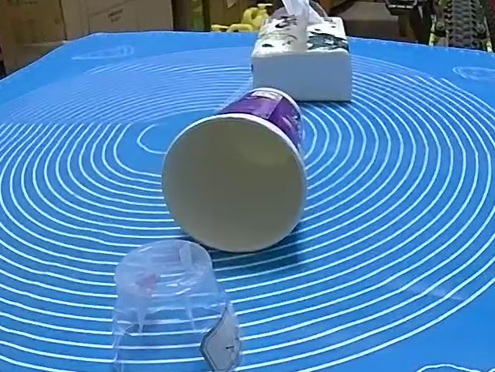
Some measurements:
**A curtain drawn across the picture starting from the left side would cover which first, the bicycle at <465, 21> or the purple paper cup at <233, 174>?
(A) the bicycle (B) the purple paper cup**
B

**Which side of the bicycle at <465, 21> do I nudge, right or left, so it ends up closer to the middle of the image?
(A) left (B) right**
B

